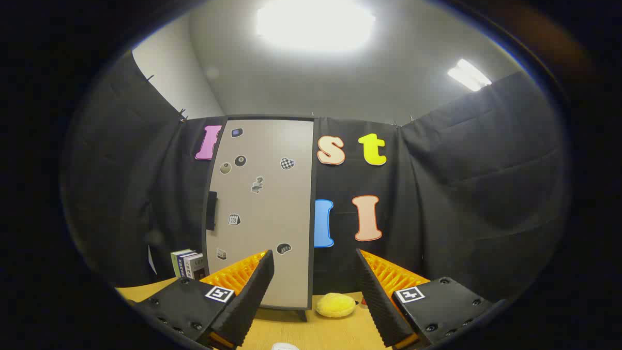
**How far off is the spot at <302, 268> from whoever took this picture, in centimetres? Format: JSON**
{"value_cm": 47.3}

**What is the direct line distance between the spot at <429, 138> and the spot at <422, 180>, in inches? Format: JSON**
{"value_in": 14.0}

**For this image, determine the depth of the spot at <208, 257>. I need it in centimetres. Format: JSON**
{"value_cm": 44.7}

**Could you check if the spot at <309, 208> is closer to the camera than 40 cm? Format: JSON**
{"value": false}

